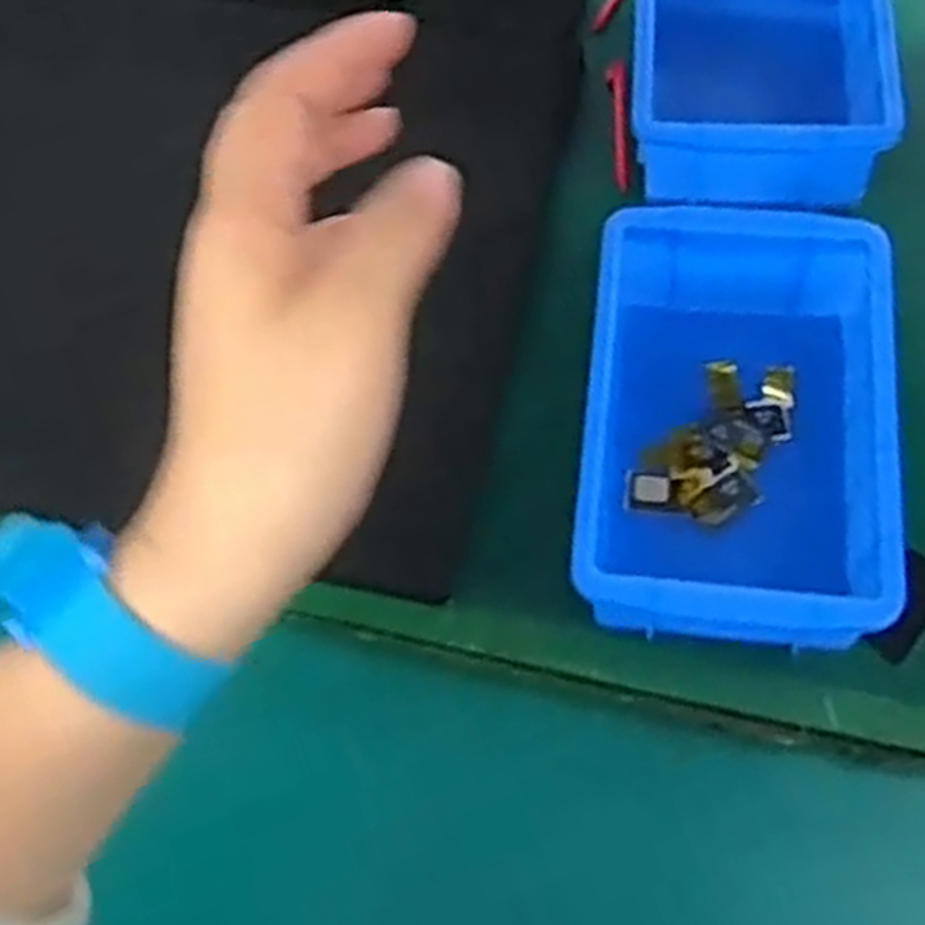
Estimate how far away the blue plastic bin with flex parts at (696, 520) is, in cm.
43.8
